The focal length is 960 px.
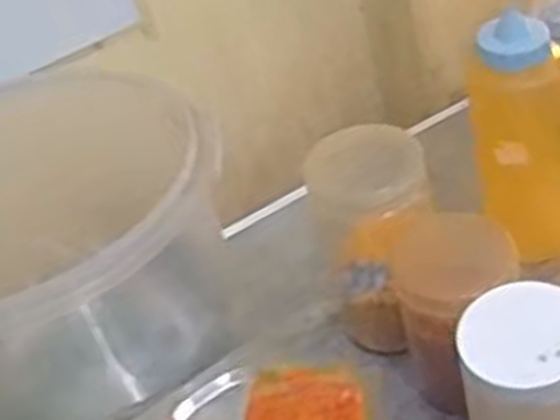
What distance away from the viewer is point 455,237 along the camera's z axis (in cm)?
70.2

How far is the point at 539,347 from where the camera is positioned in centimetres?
60.6

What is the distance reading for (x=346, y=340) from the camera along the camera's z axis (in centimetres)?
81.0

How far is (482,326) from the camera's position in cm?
62.6

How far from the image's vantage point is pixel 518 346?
0.612 m

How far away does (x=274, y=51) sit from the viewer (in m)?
1.045

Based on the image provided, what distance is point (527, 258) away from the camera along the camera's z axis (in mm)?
824

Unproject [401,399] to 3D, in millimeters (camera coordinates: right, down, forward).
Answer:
(96, 148, 767)

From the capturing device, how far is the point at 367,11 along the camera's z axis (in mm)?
1033

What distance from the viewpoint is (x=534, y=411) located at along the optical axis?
2.084ft
